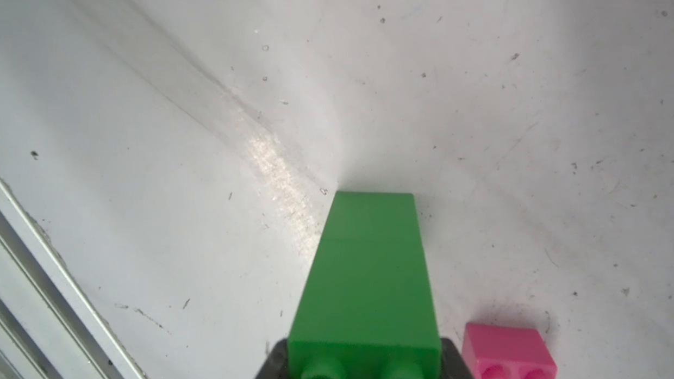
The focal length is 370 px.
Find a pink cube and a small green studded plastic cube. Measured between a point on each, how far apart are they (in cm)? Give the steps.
Pink cube: pixel (506, 357), depth ≈ 14.3 cm
Small green studded plastic cube: pixel (362, 339), depth ≈ 7.5 cm
Difference across the image ≈ 6.8 cm
Depth difference = 14.3 - 7.5 = 6.8 cm
Distance = √(difference across the image² + depth difference²) = √(6.8² + 6.8²) = 9.6 cm
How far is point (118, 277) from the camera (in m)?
0.164
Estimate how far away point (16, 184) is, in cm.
15.5
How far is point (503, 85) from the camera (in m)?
0.133
